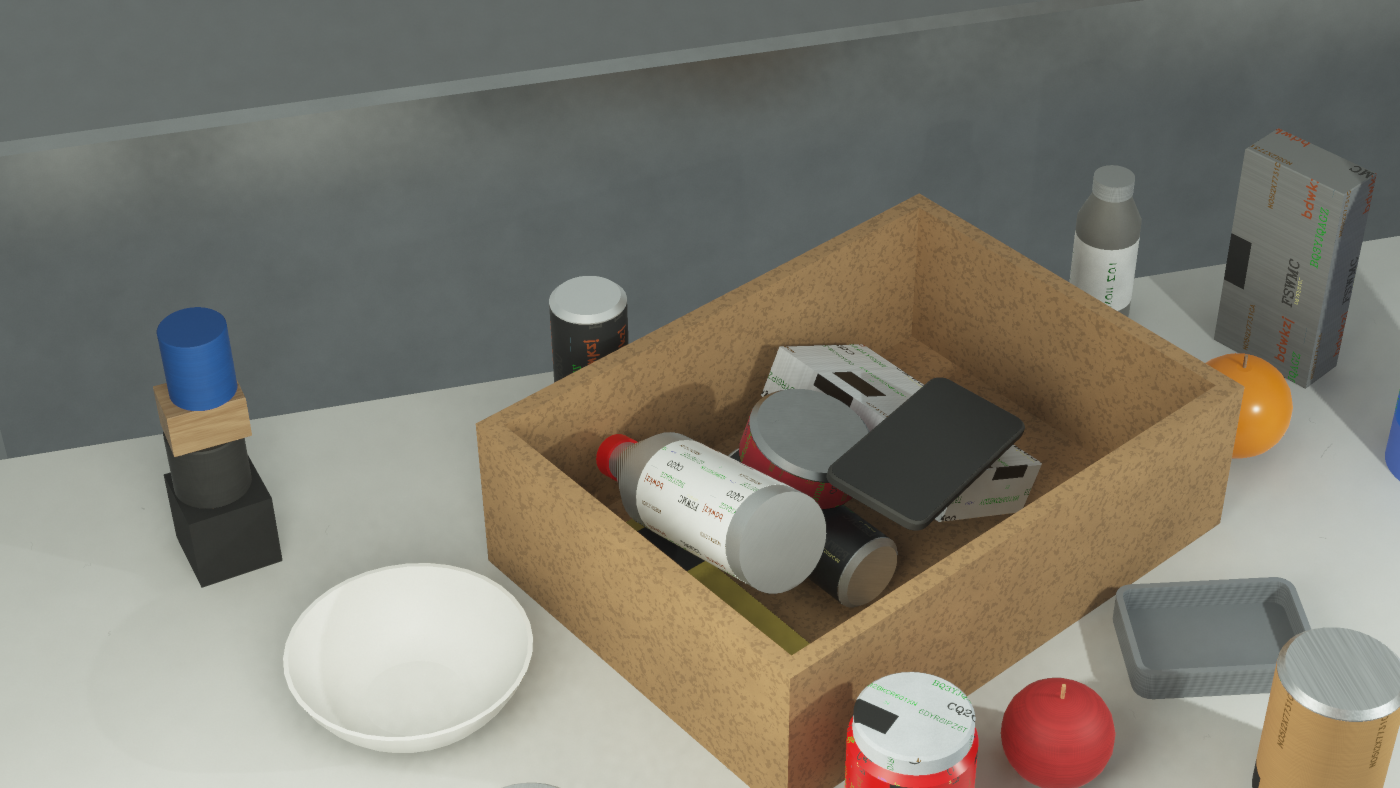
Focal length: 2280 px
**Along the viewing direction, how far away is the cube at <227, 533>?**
The distance between the lens and the cube at <227, 533> is 1.51 meters.

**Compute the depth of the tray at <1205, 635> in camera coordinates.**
The scene depth at the tray at <1205, 635> is 1.47 meters.

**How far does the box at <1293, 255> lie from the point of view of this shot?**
The z-distance from the camera to the box at <1293, 255> is 1.62 meters.

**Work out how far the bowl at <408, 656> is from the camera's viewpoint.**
The camera sees the bowl at <408, 656> at a depth of 1.46 meters.

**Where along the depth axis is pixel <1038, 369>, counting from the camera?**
The estimated depth of pixel <1038, 369> from the camera is 1.62 meters.

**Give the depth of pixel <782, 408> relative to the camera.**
The depth of pixel <782, 408> is 1.50 meters.

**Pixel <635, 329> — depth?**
Judging by eye, pixel <635, 329> is 1.91 meters from the camera.

